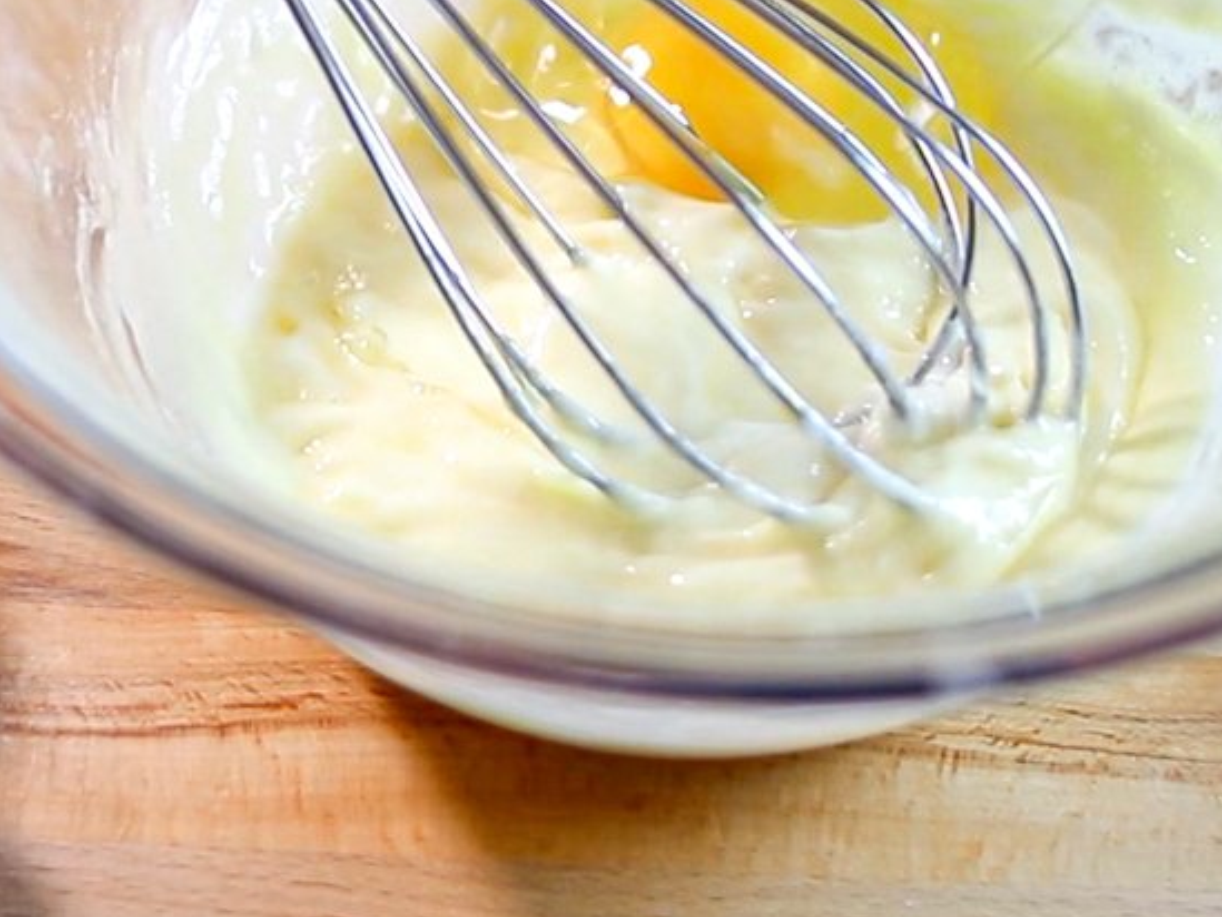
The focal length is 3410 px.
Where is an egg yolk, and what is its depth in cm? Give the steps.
Position in the image: (762, 112)
Endpoints: (570, 5), (980, 112)
Size in pixels = √((980 - 570)² + (112 - 5)²) = 424 px
True size ≈ 5.7 cm
Distance = focal length × true size / size in pixels = 3410 × 5.7 / 424 = 45.8 cm
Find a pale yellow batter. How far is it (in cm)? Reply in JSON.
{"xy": [998, 477], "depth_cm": 40.3}
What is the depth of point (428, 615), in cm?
33.6
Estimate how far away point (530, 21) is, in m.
0.476
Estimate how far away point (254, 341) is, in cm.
43.5
